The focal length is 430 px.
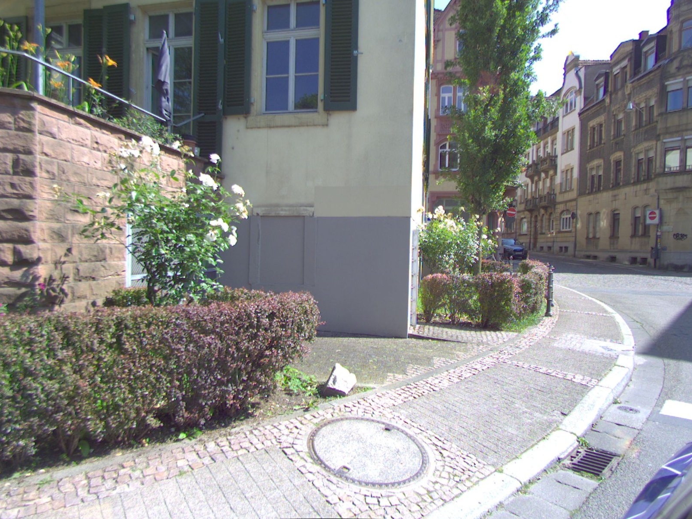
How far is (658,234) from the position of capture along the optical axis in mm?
27159

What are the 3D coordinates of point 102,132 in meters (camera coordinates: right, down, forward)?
(-2.49, -1.25, 4.29)

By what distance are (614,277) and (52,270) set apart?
21284 mm

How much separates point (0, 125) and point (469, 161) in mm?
10642

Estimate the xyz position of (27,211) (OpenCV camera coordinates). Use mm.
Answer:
(-2680, -390, 3509)

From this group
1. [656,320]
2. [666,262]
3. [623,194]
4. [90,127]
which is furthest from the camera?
[623,194]

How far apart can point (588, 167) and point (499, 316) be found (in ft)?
109

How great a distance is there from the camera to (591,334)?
276 inches

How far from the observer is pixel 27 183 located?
3.50m

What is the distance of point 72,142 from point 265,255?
321 centimetres

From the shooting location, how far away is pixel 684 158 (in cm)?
2492

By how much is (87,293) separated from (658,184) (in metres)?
30.5

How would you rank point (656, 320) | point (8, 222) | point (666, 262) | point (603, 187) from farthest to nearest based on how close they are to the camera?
point (603, 187) > point (666, 262) > point (656, 320) > point (8, 222)

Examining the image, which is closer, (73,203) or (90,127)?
(73,203)

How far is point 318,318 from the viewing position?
6.52m

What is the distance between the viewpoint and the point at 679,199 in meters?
25.4

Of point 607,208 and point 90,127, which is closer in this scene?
point 90,127

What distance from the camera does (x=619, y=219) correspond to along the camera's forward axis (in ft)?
104

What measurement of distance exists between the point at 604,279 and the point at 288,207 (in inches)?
665

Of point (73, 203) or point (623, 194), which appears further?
point (623, 194)

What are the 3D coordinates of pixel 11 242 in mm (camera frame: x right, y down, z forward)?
(-2803, -134, 3502)

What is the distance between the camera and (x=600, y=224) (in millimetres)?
33884

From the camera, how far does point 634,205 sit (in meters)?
29.4
